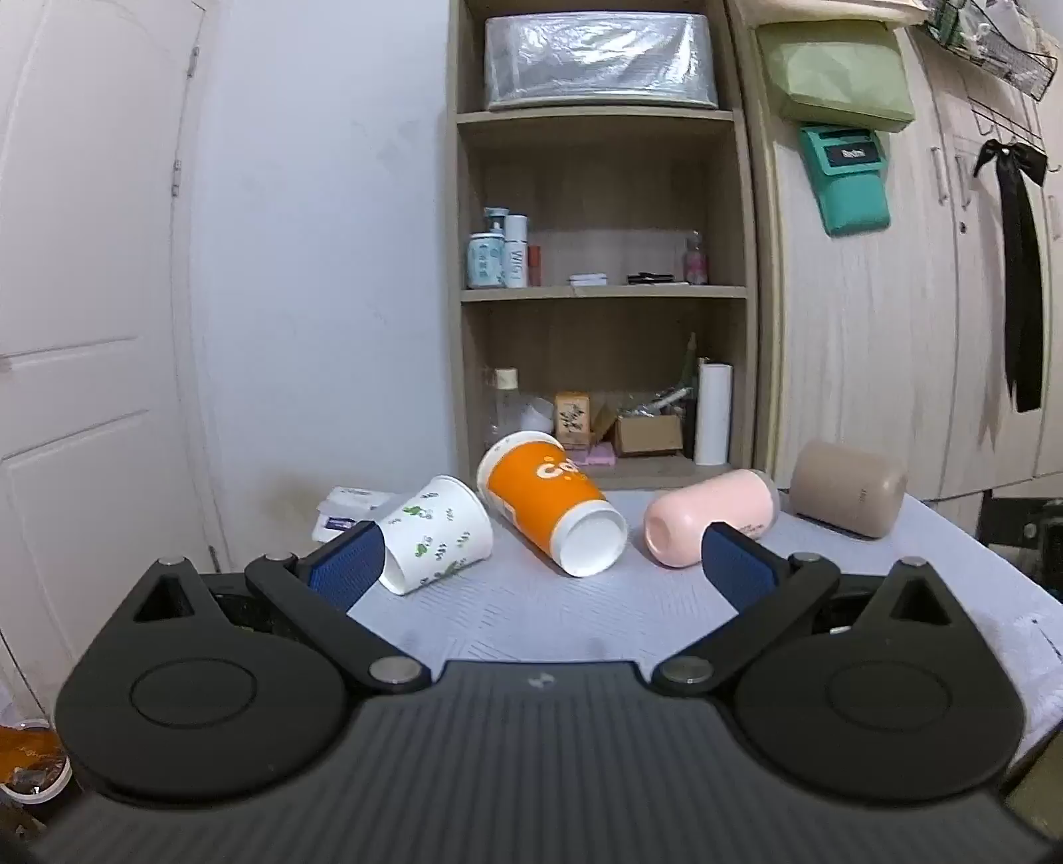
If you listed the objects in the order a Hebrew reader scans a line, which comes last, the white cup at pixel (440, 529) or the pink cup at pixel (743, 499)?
the white cup

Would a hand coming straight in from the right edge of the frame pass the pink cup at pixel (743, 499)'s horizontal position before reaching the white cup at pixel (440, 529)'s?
yes

